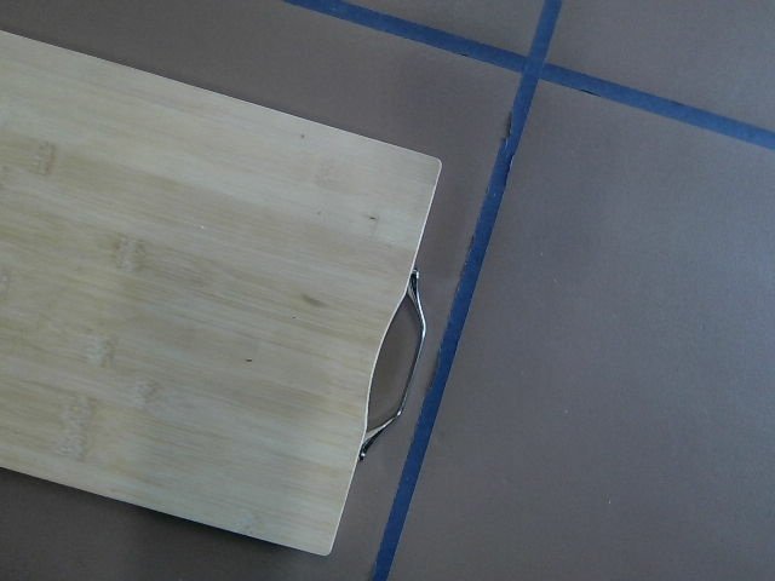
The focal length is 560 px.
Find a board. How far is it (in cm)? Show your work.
Location: (208, 248)
Endpoints: (108, 495), (221, 96)
Size in the image = √((221 − 108)² + (495 − 96)²) = 415 px
True size ≈ 24.0 cm
Depth = focal length × true size / size in the image = 560 × 24.0 / 415 = 32.4 cm
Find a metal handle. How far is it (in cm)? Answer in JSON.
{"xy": [413, 291], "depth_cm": 33.4}
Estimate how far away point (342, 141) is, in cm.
32.3
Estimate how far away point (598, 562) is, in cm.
34.2
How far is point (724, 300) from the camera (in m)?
0.340
